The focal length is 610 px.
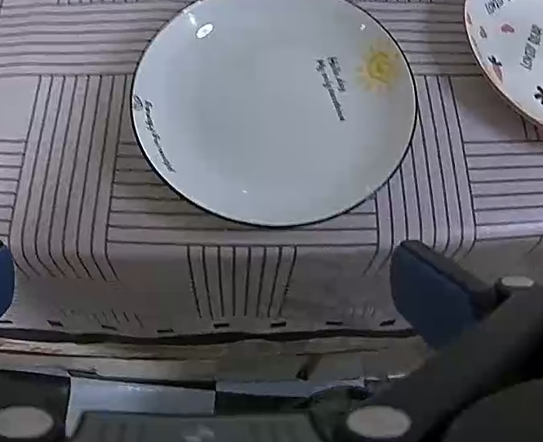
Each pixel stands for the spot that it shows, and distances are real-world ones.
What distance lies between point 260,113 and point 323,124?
4.6 cm

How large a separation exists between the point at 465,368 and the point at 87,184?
1.198 feet

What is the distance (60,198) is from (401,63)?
271 millimetres

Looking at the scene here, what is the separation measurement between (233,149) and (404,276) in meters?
0.303

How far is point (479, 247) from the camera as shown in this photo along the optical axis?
1.329 ft

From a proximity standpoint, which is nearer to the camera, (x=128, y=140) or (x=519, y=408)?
(x=519, y=408)

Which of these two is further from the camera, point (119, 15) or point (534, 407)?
point (119, 15)

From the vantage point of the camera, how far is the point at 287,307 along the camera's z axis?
1.605ft

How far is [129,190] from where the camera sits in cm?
40.5

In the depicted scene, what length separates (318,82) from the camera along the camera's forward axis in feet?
1.461

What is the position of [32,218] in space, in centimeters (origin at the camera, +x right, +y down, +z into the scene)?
(-16.3, 0.1, 39.1)

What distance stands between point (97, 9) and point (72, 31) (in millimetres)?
31

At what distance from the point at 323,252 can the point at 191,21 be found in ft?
0.655

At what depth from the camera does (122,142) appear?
0.420 m

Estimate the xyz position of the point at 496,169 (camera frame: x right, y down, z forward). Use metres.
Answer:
(0.168, -0.034, 0.427)

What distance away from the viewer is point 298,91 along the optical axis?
441 millimetres

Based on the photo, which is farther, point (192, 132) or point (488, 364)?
point (192, 132)

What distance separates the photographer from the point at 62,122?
425 millimetres

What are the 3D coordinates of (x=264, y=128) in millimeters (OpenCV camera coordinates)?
(-5, -66, 427)

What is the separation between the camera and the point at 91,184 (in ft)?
1.332

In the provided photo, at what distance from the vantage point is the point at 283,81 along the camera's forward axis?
0.443m
